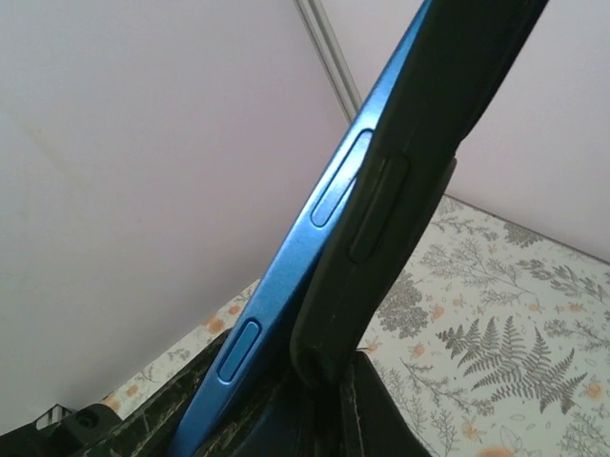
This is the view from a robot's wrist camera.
estimated depth of the spot at <122, 278>:
69 cm.
depth of the spot at <148, 309>:
73 cm.
the spot at <97, 416> distance from viewpoint:
15 cm.
the spot at <166, 211> minus the spot at <347, 403> depth:
61 cm.
